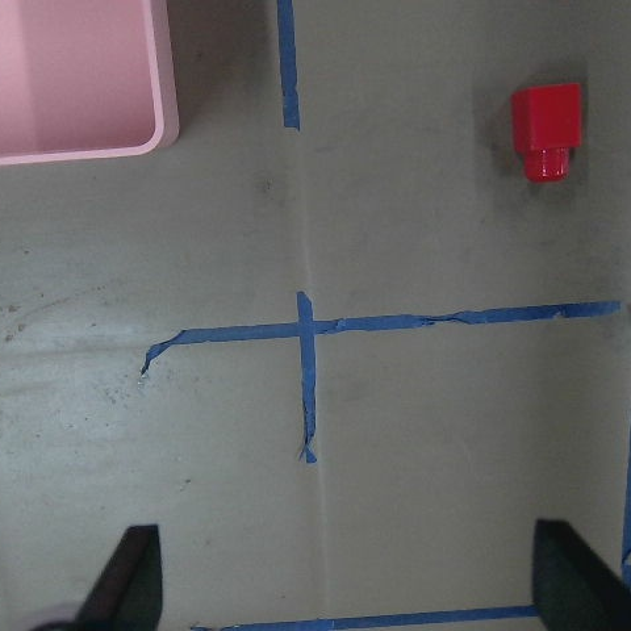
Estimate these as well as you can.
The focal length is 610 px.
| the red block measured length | 56mm |
